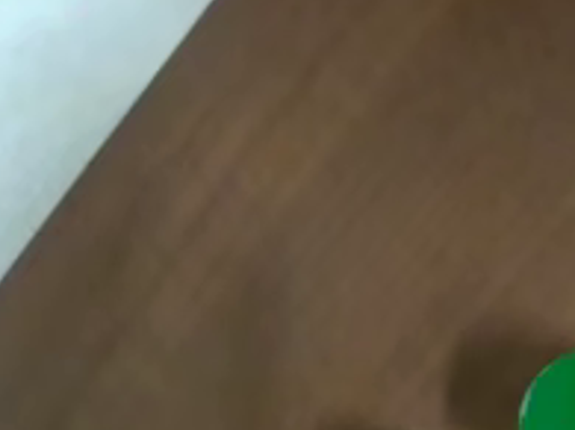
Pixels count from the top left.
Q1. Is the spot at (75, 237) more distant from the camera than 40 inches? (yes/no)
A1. no

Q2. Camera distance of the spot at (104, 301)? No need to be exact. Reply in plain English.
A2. 25 inches or so.

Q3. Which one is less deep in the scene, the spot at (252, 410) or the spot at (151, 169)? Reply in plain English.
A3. The spot at (252, 410) is closer.

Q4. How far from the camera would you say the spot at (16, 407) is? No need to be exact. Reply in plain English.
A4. About 26 inches from the camera.

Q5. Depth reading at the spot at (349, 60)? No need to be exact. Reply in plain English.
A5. It's roughly 23 inches from the lens.

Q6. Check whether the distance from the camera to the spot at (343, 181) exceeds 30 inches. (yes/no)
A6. no

